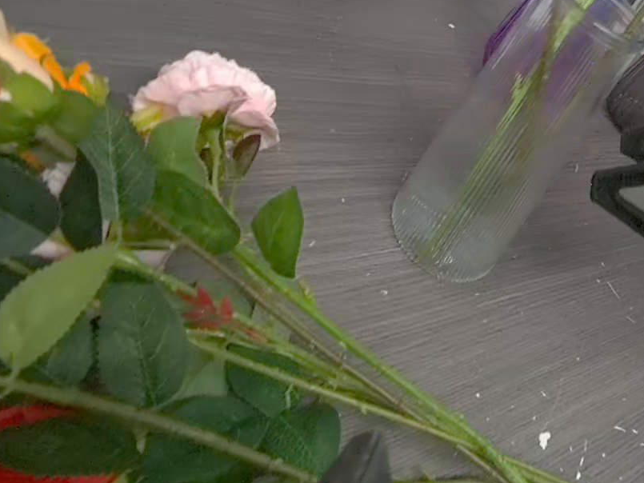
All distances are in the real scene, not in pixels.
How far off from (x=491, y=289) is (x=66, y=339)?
0.24m

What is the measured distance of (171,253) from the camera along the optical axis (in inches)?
12.53

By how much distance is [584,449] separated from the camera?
1.082ft

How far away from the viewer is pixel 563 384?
1.159 feet

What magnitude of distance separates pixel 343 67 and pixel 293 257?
0.27 metres

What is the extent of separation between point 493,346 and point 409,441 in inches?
3.37

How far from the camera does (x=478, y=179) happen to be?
1.056 ft

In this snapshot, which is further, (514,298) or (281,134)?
(281,134)

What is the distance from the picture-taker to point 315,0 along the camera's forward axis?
52.2cm

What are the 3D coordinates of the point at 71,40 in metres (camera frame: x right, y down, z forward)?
(-0.150, -0.124, 0.406)

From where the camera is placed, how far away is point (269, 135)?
0.36m

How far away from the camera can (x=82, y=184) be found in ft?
0.86

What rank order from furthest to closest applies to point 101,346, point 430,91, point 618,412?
point 430,91 > point 618,412 > point 101,346

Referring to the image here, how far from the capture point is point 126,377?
0.851 feet

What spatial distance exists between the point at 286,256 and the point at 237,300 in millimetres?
73

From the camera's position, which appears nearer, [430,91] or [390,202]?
[390,202]

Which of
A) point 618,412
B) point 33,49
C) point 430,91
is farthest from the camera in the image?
point 430,91

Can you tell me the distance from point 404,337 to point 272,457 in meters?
0.11

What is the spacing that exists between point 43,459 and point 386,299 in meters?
0.18

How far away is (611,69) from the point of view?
25.3 cm

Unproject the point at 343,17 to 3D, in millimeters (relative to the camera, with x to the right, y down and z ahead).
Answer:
(20, -202, 520)

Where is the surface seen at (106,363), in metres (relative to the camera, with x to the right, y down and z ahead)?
(-0.076, 0.042, 0.259)

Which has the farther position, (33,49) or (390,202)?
(390,202)
